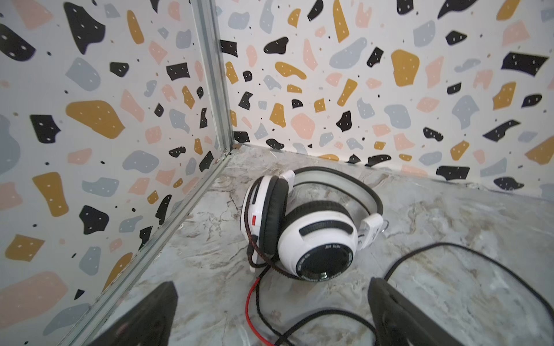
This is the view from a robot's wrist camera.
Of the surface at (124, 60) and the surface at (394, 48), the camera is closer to the surface at (124, 60).
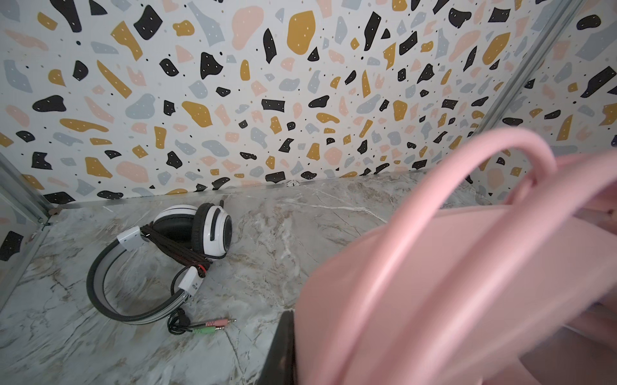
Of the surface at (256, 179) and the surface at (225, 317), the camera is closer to the surface at (225, 317).
